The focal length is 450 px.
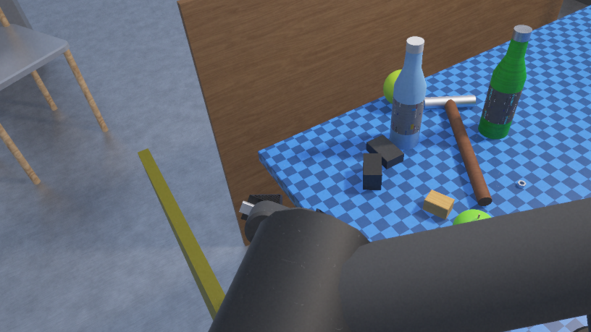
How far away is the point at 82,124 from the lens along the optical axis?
7.279 feet

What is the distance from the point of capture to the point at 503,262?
0.248 meters

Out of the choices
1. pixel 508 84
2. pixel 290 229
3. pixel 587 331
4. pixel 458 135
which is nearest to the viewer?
pixel 290 229

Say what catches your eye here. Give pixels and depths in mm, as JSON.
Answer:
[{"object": "bottle", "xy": [408, 98], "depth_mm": 830}, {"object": "box", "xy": [386, 150], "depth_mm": 890}, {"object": "block", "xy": [438, 204], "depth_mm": 777}]

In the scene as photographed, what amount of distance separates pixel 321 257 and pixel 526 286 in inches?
4.46

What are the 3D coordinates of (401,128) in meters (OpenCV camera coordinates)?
(0.209, -0.074, 0.884)

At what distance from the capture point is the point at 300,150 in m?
0.946

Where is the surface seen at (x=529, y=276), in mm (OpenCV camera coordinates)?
(128, 61, 244)

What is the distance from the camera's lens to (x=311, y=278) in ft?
0.815

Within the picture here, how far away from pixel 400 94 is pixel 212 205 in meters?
1.111

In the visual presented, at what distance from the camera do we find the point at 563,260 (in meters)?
0.246

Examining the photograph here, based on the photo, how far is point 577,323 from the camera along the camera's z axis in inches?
25.14

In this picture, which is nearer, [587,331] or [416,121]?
[587,331]

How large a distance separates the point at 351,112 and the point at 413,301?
803 millimetres

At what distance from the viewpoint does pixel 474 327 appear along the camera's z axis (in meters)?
0.251

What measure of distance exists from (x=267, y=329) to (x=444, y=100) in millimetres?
861

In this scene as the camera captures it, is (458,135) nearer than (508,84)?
No

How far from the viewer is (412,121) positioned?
34.22 inches
